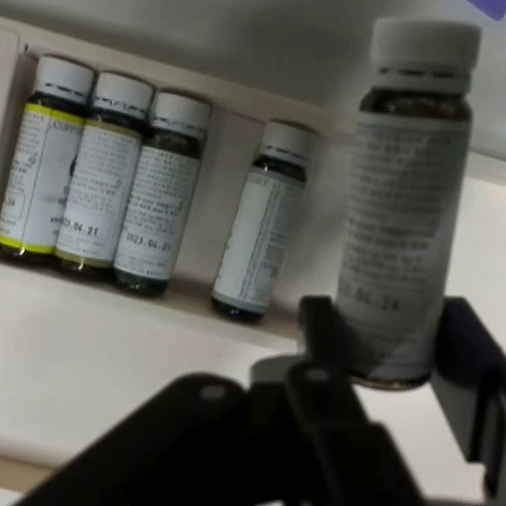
Query: Tell me how wide the bottle at pixel (407, 203) is.
Result: 25 millimetres
Query: Who's farther from the camera here, the bottle at pixel (407, 203) or the box at pixel (86, 376)?
Result: The box
Query: What is the longest measurement of the bottle at pixel (407, 203)?
Result: 80 millimetres
